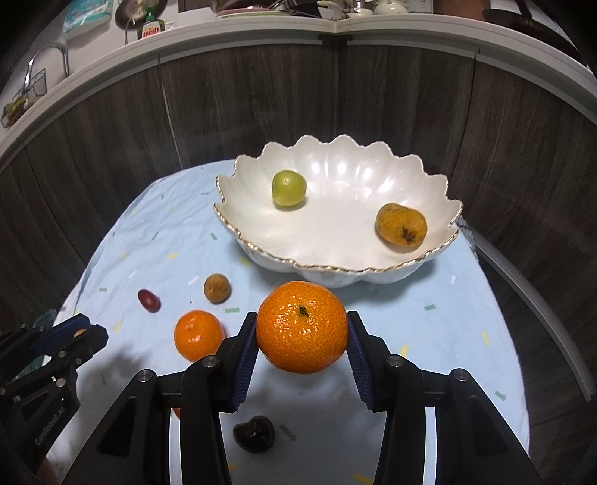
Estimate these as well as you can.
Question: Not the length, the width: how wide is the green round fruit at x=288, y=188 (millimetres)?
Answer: 44 millimetres.

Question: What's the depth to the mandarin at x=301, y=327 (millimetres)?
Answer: 93 millimetres.

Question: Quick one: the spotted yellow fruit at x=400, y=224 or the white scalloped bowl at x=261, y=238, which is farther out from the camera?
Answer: The white scalloped bowl.

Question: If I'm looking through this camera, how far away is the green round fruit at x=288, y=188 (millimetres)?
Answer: 279 millimetres.

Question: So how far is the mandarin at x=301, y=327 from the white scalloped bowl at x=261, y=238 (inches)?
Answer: 7.0 inches.

